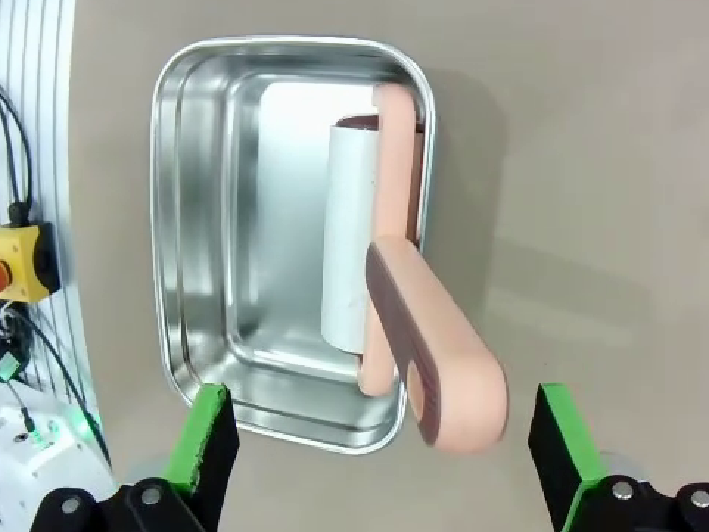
**Question:** Quick one: depth of the pink handle near (431, 348)?
**Answer:** ~0.120 m

**Question:** Can you tell if the spot at (134, 80) is closer to the camera than the spot at (16, 332)?
**Answer:** yes

**Question:** Find the distance between the spot at (605, 476) and the camera.
**Answer:** ~0.095 m

